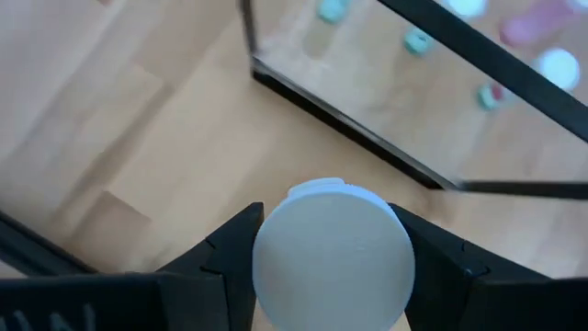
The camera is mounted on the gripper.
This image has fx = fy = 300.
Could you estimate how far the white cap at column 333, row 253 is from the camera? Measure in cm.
Close to 8.1 cm.

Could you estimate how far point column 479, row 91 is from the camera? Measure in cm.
Close to 24.8 cm.

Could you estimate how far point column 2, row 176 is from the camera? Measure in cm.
Close to 24.4 cm.

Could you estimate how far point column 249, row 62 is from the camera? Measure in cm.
Close to 27.3 cm.

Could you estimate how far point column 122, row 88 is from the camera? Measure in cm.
Close to 25.9 cm.

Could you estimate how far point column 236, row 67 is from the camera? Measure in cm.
Close to 27.1 cm.

